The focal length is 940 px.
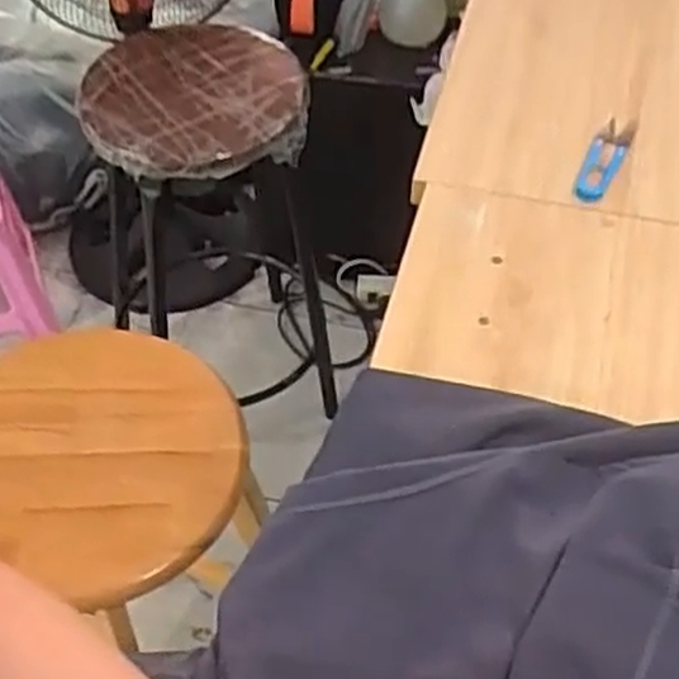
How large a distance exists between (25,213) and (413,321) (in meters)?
1.158

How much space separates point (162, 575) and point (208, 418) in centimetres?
14.5

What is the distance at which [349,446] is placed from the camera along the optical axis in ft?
1.945

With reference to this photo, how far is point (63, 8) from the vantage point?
1316 mm

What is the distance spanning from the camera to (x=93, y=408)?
82.9 centimetres

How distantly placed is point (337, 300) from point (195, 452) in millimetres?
943

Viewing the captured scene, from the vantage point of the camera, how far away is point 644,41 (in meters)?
0.871

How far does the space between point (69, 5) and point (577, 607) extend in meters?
1.131

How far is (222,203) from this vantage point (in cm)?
180.1

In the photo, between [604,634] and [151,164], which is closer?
[604,634]

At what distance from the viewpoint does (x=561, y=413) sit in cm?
60.8

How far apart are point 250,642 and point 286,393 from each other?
1037 mm

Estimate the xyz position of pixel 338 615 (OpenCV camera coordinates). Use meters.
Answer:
(0.000, 0.150, 0.506)

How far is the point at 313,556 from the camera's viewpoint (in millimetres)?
531

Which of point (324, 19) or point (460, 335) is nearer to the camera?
point (460, 335)

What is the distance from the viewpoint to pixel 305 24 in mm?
1412

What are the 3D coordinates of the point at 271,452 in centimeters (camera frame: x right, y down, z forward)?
(-10.8, 18.2, 150.1)

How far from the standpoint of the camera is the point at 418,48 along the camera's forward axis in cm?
149.7

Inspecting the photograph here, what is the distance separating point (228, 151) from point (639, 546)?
75.5 centimetres

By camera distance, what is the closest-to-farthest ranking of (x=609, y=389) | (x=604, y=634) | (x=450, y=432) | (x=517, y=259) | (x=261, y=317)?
(x=604, y=634) < (x=450, y=432) < (x=609, y=389) < (x=517, y=259) < (x=261, y=317)

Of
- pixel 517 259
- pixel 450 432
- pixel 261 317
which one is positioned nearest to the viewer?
pixel 450 432

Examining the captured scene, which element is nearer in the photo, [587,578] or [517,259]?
[587,578]

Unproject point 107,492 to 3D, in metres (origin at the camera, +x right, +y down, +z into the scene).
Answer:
(-0.192, 0.126, 0.772)
